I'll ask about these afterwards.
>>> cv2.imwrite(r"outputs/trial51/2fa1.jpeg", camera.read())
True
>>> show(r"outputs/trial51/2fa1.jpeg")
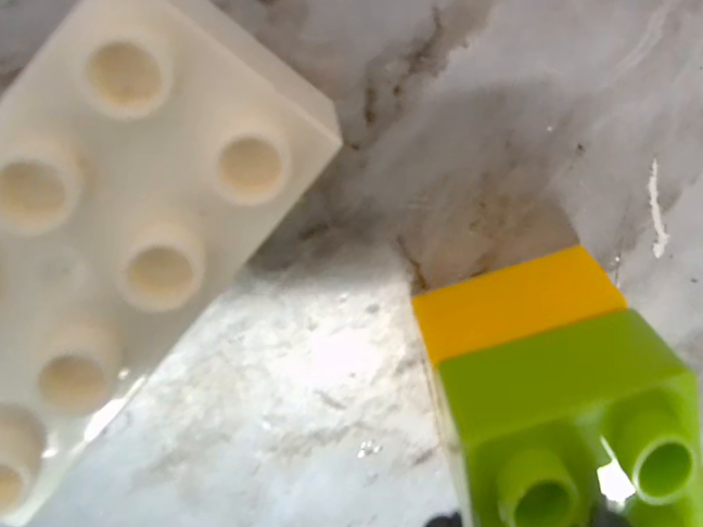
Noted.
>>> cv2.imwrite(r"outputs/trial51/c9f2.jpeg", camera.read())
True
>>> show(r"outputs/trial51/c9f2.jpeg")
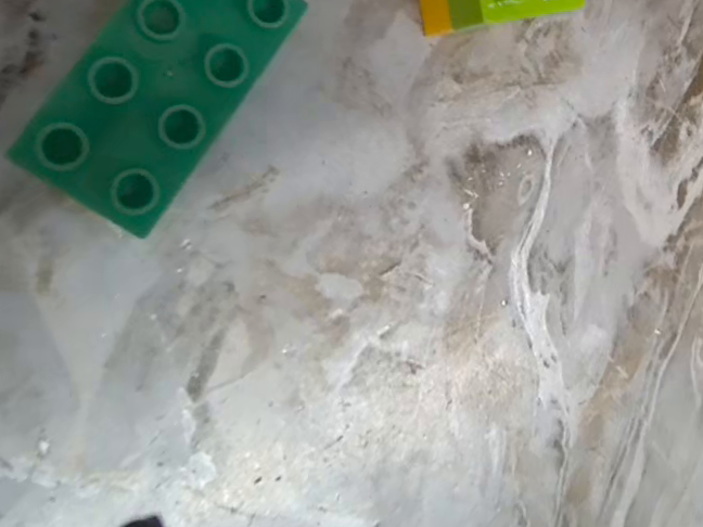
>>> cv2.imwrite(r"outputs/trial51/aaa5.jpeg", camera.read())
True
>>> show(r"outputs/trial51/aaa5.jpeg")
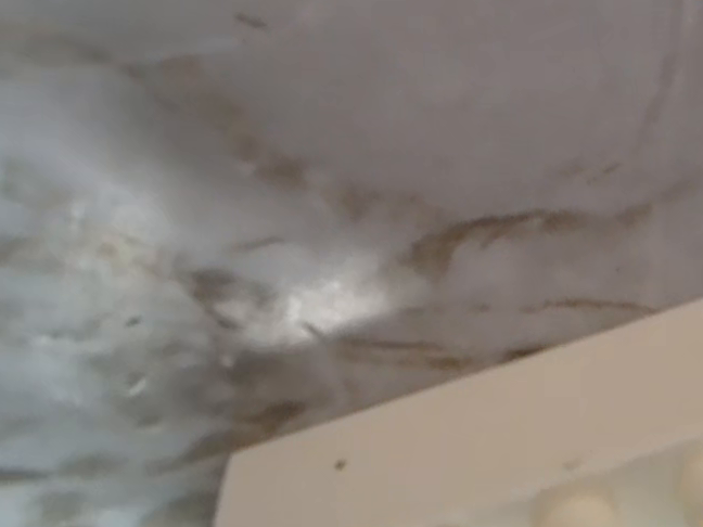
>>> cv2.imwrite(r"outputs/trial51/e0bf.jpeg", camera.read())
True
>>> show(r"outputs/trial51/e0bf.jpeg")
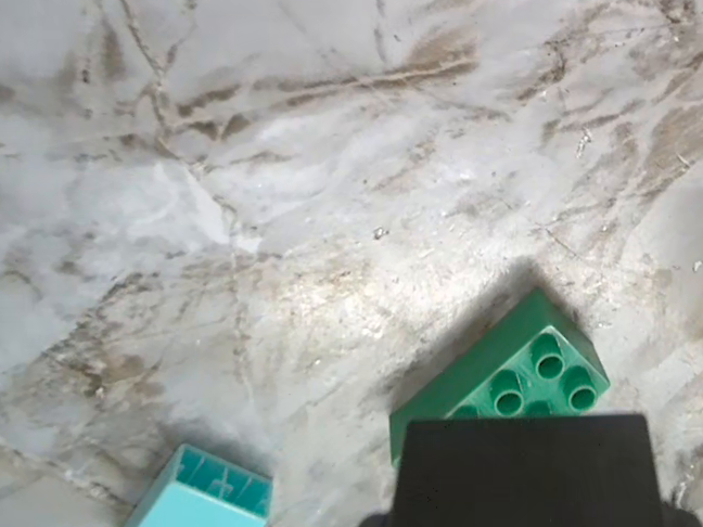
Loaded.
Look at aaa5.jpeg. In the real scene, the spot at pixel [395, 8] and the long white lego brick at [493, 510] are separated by 48 millimetres, point to point.
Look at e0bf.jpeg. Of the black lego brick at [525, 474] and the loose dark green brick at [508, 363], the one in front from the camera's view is the black lego brick.
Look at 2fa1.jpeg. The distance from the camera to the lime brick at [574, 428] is 91 millimetres.
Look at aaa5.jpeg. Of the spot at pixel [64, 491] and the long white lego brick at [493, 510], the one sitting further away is the spot at pixel [64, 491].
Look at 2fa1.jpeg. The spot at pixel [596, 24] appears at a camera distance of 108 millimetres.
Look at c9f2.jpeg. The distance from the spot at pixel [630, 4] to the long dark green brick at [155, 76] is 151 millimetres.
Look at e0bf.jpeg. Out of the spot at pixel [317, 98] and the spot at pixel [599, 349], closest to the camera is the spot at pixel [317, 98].
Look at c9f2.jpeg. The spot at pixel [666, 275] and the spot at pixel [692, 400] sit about 47 millimetres from each other.
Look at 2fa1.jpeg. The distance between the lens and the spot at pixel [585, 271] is 116 millimetres.
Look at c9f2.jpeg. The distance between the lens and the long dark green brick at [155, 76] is 173 millimetres.
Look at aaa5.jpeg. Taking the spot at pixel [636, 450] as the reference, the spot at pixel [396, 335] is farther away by 21 millimetres.
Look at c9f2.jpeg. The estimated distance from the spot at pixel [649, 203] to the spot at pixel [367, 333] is 106 millimetres.
